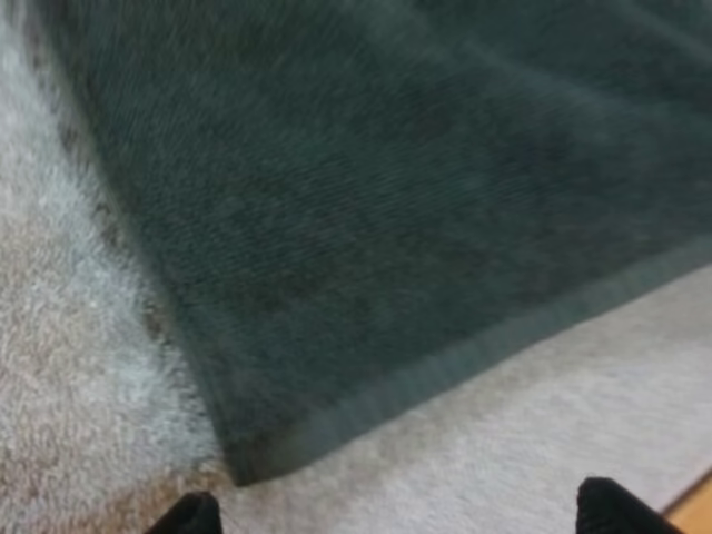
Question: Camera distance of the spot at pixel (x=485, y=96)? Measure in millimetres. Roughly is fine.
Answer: 253 mm

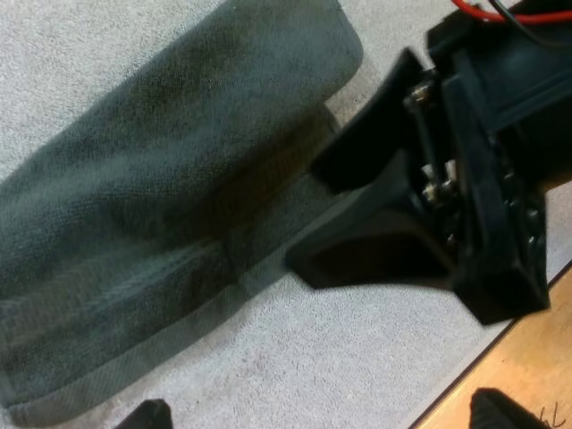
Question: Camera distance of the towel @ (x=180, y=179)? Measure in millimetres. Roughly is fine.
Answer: 302 mm

